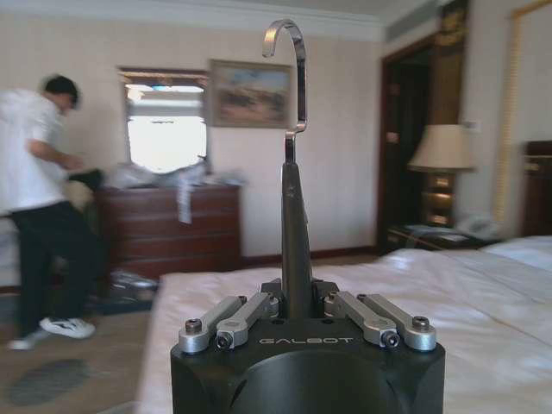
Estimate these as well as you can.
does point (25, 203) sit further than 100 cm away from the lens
yep
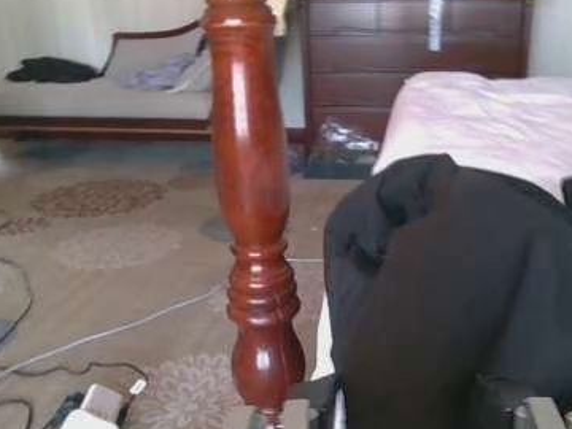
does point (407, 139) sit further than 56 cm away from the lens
yep
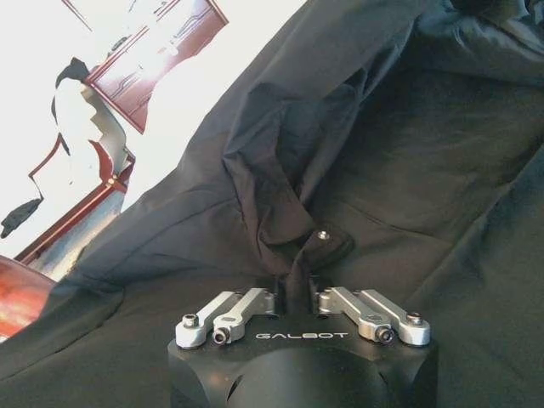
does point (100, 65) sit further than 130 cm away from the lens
yep
